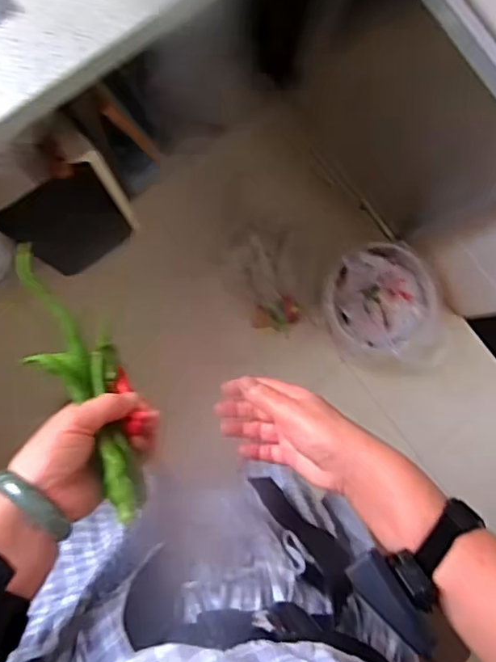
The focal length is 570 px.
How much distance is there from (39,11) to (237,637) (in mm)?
592

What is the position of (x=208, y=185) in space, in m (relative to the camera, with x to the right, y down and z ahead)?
(-0.091, -0.331, 1.260)

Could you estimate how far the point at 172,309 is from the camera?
1.289m

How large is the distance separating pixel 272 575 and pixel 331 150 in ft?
3.420

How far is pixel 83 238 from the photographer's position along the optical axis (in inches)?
46.10

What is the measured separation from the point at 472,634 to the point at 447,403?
997 mm

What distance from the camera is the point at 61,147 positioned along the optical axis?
786mm

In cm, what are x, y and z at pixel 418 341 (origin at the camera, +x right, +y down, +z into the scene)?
(35.6, 1.9, 118.3)

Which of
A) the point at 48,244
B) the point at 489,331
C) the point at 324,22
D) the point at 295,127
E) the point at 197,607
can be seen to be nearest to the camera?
the point at 197,607

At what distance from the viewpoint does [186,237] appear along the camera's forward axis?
1.271 meters

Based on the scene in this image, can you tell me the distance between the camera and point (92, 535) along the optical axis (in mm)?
658

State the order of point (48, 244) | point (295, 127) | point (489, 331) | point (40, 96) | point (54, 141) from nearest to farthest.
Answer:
1. point (40, 96)
2. point (54, 141)
3. point (48, 244)
4. point (295, 127)
5. point (489, 331)

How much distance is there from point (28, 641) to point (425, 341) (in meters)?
0.944

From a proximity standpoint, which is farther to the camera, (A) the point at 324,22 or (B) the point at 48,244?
(B) the point at 48,244

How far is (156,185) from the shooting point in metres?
1.215

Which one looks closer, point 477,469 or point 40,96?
point 40,96

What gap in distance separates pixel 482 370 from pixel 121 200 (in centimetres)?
91.8

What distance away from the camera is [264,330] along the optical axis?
4.362 ft

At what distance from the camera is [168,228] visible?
1253 mm

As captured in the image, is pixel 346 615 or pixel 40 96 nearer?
pixel 346 615

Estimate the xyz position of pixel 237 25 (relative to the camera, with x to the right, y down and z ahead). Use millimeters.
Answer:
(-23, -643, 1147)

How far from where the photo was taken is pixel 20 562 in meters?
0.383

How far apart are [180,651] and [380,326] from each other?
37.00 inches
